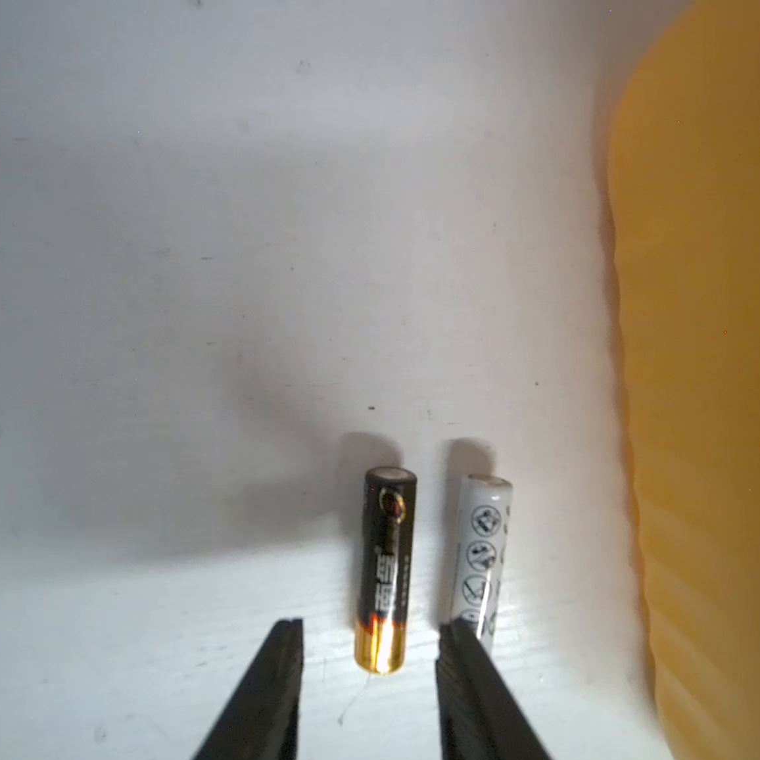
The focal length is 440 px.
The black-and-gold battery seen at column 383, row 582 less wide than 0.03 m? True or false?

True

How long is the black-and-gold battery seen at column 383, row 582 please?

Approx. 0.052 m

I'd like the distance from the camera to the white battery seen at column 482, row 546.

Approx. 0.117 m

